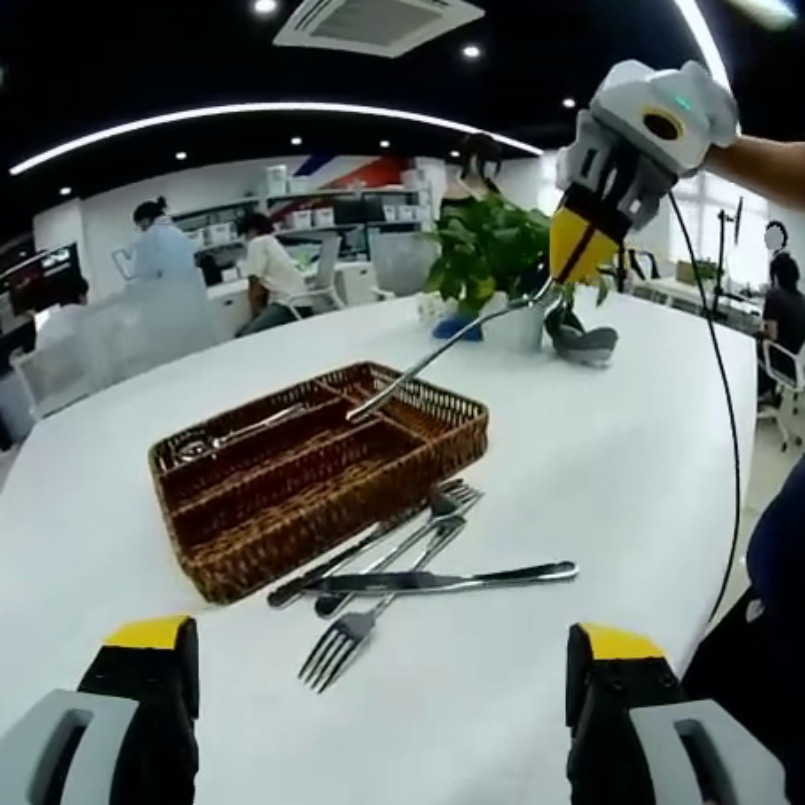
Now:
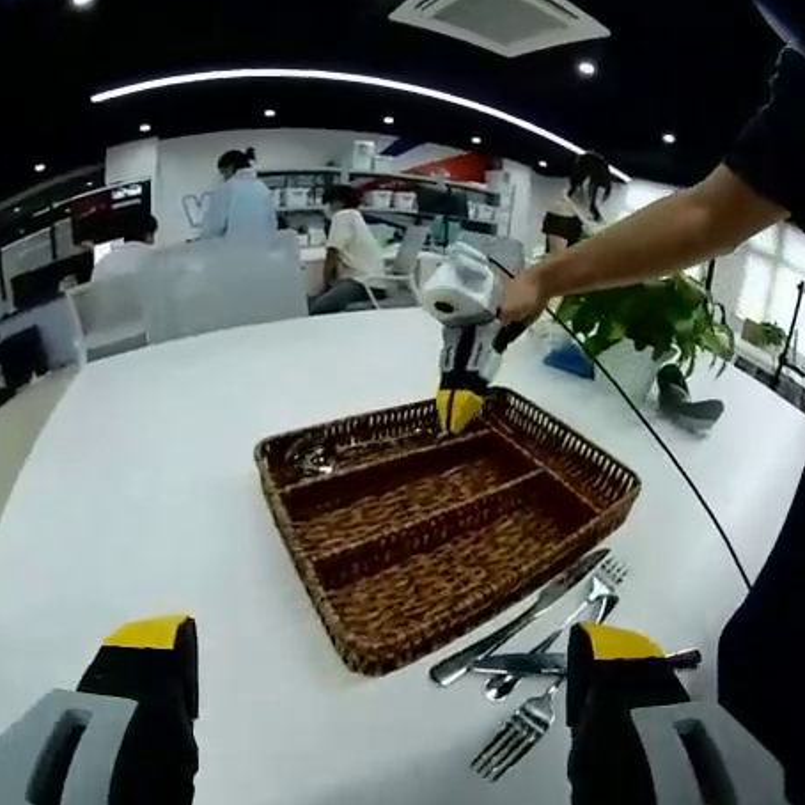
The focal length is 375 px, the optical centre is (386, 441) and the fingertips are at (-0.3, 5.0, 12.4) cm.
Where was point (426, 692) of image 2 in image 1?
[264, 615]
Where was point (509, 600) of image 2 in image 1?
[344, 530]
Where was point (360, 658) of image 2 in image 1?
[211, 591]
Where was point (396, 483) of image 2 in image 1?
[261, 456]
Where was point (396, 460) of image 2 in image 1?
[256, 435]
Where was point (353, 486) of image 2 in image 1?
[223, 464]
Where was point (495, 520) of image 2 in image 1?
[342, 470]
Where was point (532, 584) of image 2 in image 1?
[368, 514]
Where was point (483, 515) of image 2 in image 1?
[326, 466]
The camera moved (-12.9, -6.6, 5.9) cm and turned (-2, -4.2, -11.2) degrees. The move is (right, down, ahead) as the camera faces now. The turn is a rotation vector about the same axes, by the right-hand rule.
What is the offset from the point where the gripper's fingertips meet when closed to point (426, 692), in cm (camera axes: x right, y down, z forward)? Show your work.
Same point in image 1: (264, 615)
Lens distortion: too large to triangulate
Depth by eye ≈ 21.9 cm
Right of the camera ≈ 2.8 cm
Down from the camera ≈ 17.5 cm
Offset = (right, down, depth) − fingertips = (2.8, 17.5, 21.9) − (-0.3, 5.0, 12.4) = (3.1, 12.5, 9.5) cm
Between the fingers? no
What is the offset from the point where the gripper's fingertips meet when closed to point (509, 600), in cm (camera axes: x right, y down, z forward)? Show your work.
Same point in image 1: (344, 530)
Lens distortion: too large to triangulate
Depth by eye ≈ 26.8 cm
Right of the camera ≈ 9.8 cm
Down from the camera ≈ 12.6 cm
Offset = (right, down, depth) − fingertips = (9.8, 12.6, 26.8) − (-0.3, 5.0, 12.4) = (10.1, 7.6, 14.4) cm
Between the fingers? no
